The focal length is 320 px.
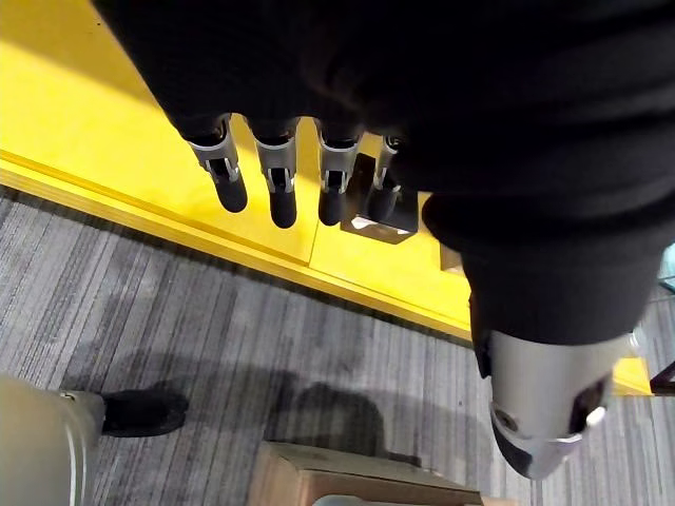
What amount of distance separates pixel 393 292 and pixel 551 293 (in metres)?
0.41

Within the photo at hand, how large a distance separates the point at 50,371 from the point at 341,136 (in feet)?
1.87

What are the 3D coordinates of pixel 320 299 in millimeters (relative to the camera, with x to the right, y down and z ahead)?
(-51, 75, 661)

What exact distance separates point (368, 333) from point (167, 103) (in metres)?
0.65

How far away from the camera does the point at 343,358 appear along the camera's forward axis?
648mm

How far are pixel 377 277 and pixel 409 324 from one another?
31.5cm

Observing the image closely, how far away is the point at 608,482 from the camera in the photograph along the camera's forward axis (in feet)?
2.95

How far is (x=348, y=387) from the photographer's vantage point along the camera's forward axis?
63.7 cm

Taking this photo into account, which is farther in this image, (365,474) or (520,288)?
(365,474)

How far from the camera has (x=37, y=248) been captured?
0.48 m

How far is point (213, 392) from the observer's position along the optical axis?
0.54m

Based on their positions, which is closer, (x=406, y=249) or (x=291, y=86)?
(x=291, y=86)

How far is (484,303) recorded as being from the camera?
88 mm

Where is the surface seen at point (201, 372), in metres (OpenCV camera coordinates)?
(-0.238, 0.182, 0.536)

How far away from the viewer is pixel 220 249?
1.284ft

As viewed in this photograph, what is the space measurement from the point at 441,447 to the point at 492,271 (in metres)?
0.76

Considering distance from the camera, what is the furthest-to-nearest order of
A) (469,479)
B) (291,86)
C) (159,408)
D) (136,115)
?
(469,479)
(159,408)
(136,115)
(291,86)

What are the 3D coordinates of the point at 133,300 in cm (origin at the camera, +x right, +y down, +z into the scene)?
(-34.1, 6.0, 51.9)

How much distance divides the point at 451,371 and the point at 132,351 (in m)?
0.65

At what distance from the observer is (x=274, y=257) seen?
412mm

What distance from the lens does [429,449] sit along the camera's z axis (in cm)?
68.0

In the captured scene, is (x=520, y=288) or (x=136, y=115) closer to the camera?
(x=520, y=288)

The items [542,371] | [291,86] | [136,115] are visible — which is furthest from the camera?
[136,115]
